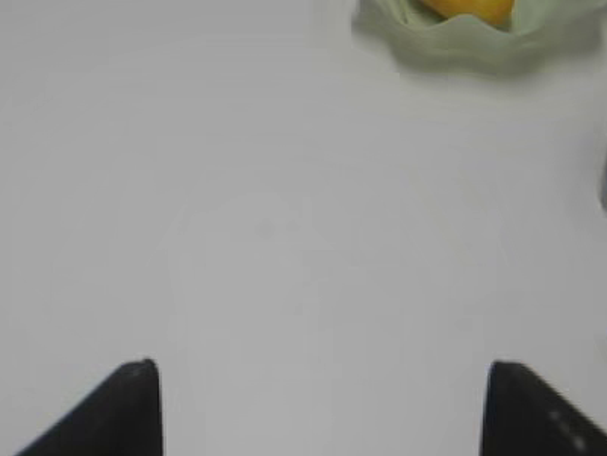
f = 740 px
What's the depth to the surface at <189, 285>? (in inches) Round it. 17
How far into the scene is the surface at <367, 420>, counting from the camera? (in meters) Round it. 0.38
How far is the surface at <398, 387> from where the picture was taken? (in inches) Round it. 15
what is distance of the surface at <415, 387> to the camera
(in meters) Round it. 0.39
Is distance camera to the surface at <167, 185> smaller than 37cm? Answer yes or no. no
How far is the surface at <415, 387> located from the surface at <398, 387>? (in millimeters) 9
